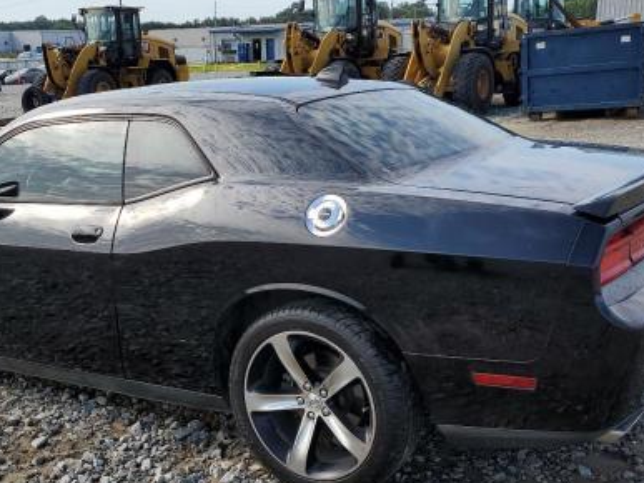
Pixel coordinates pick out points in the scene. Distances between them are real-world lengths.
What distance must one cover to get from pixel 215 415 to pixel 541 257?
1.86 m

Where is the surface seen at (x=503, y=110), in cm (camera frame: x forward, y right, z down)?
(1876, 404, -292)

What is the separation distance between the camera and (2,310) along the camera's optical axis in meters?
3.71

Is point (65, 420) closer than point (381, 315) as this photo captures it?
No

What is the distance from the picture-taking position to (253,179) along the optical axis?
3107 mm

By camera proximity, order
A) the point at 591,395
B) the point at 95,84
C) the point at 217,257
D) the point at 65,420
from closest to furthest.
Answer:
the point at 591,395 → the point at 217,257 → the point at 65,420 → the point at 95,84

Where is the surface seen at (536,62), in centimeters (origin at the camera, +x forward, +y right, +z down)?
(1525, 386, -323)

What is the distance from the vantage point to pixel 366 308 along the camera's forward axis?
9.17 feet

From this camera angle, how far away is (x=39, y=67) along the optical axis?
57.8m

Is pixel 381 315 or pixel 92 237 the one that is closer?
pixel 381 315

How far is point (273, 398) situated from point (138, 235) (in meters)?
0.86

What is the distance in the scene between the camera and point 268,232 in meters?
2.94

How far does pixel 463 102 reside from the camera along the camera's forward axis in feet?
53.8

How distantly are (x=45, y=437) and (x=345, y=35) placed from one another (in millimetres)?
15998

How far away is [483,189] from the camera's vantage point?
9.42ft

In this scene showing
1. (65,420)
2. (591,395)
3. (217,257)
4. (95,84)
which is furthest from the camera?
(95,84)

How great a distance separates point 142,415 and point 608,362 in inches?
84.7

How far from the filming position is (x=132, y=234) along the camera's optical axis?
3.26 m

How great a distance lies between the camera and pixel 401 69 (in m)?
17.2

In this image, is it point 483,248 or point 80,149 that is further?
point 80,149

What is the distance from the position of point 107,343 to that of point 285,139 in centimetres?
117

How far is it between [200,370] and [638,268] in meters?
1.66

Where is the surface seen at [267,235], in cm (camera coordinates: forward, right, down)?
(294, -20, -2)
